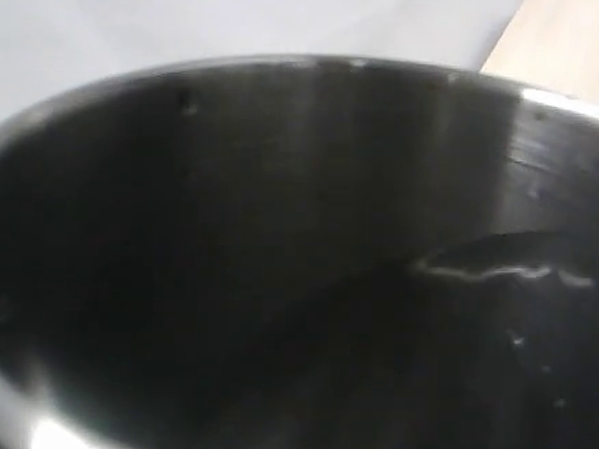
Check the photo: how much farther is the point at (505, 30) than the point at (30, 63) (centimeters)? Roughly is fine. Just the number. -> 29
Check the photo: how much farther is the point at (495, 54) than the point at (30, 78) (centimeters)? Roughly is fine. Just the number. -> 26
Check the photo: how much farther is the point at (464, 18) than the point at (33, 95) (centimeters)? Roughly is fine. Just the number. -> 25
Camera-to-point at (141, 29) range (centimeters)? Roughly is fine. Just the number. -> 44
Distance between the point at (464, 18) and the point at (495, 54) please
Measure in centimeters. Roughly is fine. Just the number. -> 5
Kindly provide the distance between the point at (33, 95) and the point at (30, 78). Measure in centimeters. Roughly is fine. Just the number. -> 1
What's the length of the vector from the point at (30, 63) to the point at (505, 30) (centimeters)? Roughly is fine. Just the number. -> 48
